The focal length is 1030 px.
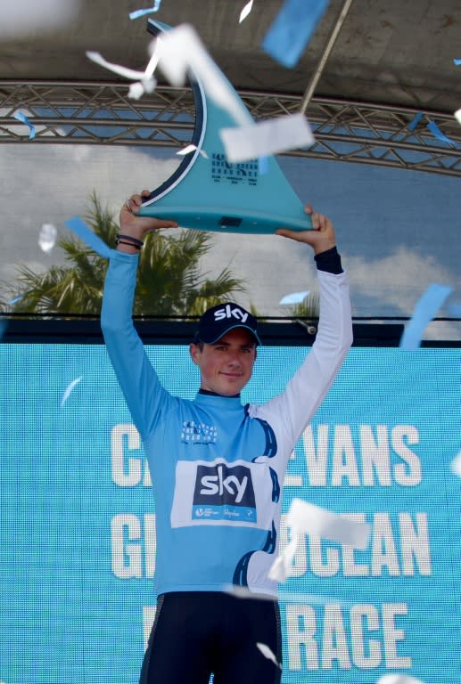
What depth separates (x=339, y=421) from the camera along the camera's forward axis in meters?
3.20

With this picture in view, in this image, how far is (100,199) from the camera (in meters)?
8.18

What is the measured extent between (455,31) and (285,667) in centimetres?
374

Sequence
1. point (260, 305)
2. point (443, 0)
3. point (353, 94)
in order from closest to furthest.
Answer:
point (443, 0)
point (353, 94)
point (260, 305)

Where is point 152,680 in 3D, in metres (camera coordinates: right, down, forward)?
(-0.14, 0.60, 1.82)

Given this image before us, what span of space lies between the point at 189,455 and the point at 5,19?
13.4 ft

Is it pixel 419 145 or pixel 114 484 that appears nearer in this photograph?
pixel 114 484

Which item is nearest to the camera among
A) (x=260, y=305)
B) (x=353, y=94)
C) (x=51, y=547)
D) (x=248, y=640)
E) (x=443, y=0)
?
(x=248, y=640)

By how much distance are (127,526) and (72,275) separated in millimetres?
5580

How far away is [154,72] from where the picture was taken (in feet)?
20.2

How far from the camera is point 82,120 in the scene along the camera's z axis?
20.5ft

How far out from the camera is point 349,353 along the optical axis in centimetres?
327

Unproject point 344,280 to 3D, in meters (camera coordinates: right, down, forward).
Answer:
(0.24, -0.13, 2.14)

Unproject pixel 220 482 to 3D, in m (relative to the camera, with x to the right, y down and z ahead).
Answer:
(-0.02, 0.27, 1.96)

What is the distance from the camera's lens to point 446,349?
11.0ft

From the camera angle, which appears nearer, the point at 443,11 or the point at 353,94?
the point at 443,11

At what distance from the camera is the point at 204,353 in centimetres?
213

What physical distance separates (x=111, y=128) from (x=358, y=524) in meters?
5.62

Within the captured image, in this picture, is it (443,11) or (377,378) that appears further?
(443,11)

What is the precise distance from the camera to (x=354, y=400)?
3232 mm

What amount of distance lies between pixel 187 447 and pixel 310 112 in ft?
16.1

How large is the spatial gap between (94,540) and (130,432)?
34 centimetres

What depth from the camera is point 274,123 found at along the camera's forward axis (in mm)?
2523
